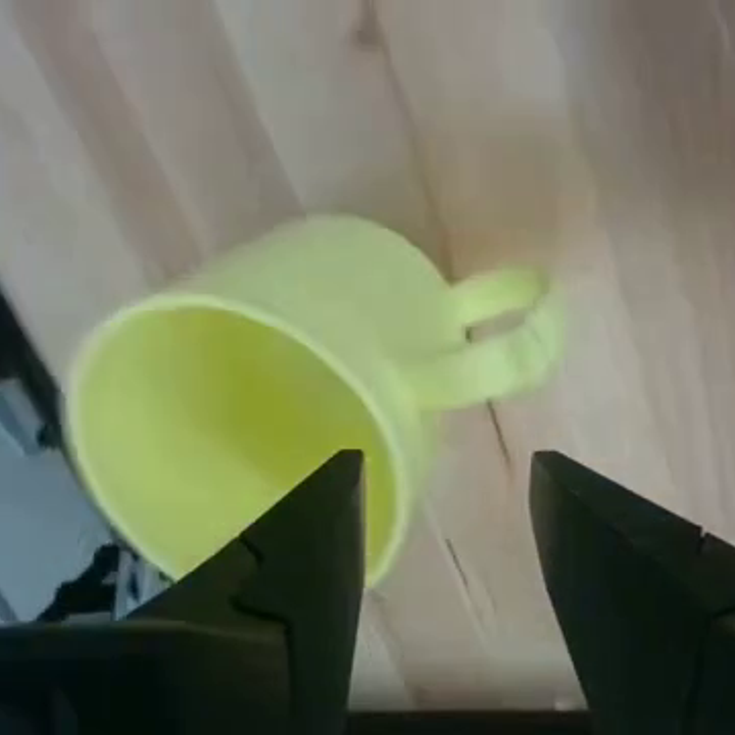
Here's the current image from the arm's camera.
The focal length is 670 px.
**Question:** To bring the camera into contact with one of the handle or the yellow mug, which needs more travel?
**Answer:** the yellow mug

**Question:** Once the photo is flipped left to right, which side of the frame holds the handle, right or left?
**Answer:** left

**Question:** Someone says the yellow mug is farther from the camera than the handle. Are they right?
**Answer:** yes

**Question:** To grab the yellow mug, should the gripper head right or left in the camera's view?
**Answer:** left

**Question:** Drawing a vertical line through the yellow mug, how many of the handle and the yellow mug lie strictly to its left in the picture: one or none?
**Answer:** none

